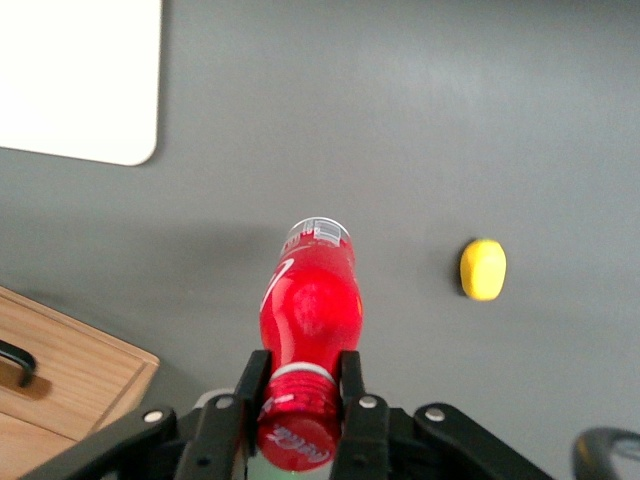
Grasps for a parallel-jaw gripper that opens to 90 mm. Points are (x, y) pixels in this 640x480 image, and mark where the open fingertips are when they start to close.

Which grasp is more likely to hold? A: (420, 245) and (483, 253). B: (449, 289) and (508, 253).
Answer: B

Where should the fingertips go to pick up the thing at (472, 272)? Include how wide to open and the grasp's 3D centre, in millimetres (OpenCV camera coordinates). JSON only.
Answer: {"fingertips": [[446, 266], [509, 263]], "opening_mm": 86, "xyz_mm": [205, 33, 513]}

